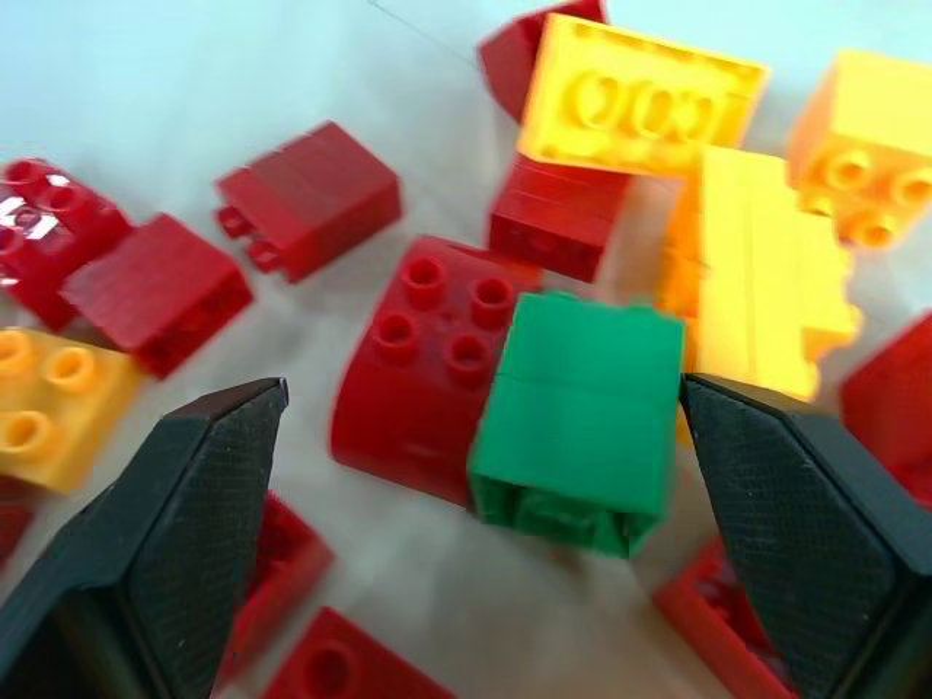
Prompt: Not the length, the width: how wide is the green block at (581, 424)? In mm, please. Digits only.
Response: 31

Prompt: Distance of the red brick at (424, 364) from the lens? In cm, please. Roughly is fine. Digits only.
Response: 11

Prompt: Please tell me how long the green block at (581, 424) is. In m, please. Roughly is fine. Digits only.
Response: 0.04

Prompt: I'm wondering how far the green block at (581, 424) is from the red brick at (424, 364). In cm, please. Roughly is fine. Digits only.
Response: 3

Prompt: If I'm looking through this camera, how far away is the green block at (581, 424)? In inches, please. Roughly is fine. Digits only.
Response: 4

